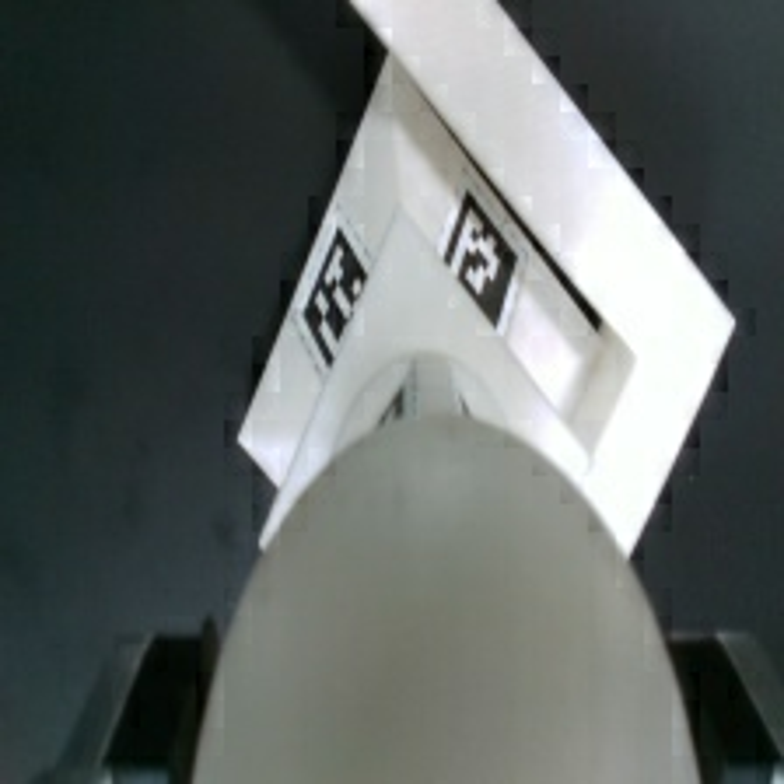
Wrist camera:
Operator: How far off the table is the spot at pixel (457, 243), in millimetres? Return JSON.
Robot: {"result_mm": 18}
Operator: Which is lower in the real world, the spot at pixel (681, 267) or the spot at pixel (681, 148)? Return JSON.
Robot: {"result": "spot at pixel (681, 148)"}
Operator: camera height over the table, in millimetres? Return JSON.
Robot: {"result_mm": 185}
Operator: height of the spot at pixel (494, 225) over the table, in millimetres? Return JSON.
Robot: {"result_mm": 15}
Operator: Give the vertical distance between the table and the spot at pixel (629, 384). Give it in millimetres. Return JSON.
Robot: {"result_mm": 30}
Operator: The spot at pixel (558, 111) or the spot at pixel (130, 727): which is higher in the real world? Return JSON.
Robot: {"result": "spot at pixel (130, 727)"}
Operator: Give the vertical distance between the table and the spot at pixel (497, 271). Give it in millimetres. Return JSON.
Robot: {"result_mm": 17}
